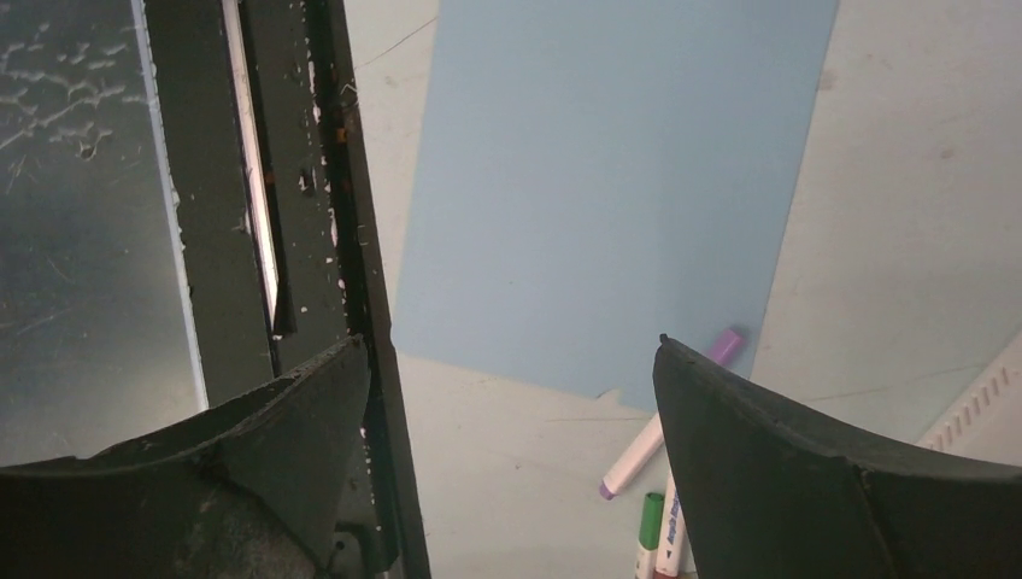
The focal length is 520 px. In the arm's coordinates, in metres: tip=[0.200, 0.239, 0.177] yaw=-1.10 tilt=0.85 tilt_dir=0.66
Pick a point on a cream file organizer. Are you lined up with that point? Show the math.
Cream file organizer: pixel (978, 431)
Where the gripper would land if it went straight down: (569, 300)
Gap right in the image: about 0.203 m
Gap up in the image: about -0.057 m
Image right, in the arm's axes = (cos(yaw), sin(yaw)) = (cos(-1.10), sin(-1.10)) = (0.454, -0.891)
Image up, in the arm's axes = (-sin(yaw), cos(yaw)) = (0.891, 0.454)
Move = gap right * image right + gap up * image up = 0.203 * (0.454, -0.891) + (-0.057) * (0.891, 0.454) = (0.041, -0.207) m
Target = tip + move = (0.200, 0.239) + (0.041, -0.207) = (0.241, 0.032) m
Length of the move = sqrt(0.041^2 + (-0.207)^2) = 0.211 m
Lined up (within 0.02 m)? 0.211 >= 0.02, so no
